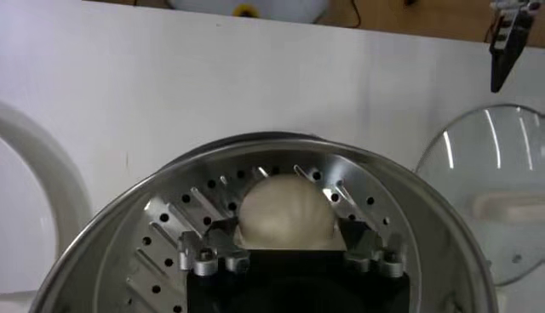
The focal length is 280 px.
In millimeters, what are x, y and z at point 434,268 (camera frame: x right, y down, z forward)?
(132, 90, 233)

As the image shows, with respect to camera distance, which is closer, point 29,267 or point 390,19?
point 29,267

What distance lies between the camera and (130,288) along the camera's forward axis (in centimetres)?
22.0

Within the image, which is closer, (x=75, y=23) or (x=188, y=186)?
(x=188, y=186)

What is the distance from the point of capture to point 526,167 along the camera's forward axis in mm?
444

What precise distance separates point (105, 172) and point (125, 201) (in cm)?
24.1

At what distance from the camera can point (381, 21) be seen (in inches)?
44.54

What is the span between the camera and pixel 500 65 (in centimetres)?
23.4

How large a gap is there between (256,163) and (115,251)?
0.403 feet

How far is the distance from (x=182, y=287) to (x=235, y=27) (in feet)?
0.992

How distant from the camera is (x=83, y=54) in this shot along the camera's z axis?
331 millimetres

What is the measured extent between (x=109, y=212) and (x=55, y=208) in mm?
255

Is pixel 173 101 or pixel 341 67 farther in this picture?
pixel 341 67

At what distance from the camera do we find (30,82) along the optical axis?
0.325 m

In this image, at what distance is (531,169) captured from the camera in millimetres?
446

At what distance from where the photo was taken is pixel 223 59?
359 mm

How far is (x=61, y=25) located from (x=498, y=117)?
606mm

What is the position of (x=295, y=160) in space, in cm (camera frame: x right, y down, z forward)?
(1.6, 0.0, 22.6)

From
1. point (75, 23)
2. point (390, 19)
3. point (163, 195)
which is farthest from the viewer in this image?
point (390, 19)

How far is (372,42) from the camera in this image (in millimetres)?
390

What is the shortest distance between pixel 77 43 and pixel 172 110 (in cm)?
13.0

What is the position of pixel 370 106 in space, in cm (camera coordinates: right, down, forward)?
(13.4, -7.5, 39.8)

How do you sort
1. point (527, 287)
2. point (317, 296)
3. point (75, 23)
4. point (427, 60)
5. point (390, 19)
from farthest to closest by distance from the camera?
point (390, 19), point (527, 287), point (427, 60), point (75, 23), point (317, 296)
